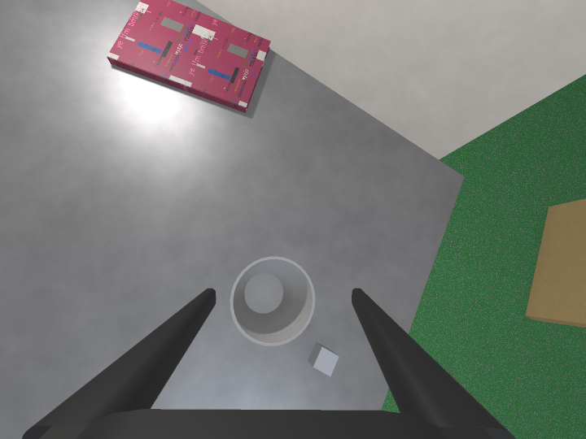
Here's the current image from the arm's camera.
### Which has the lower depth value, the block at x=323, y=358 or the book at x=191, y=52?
The block is nearer the lens.

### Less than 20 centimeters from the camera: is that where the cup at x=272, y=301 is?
no

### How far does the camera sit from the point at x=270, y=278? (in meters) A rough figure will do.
Roughly 0.37 meters from the viewpoint.

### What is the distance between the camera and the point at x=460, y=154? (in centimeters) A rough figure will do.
It's about 175 centimeters away.

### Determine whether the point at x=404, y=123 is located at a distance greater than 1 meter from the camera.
no

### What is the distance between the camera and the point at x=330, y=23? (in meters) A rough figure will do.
About 0.50 meters from the camera.

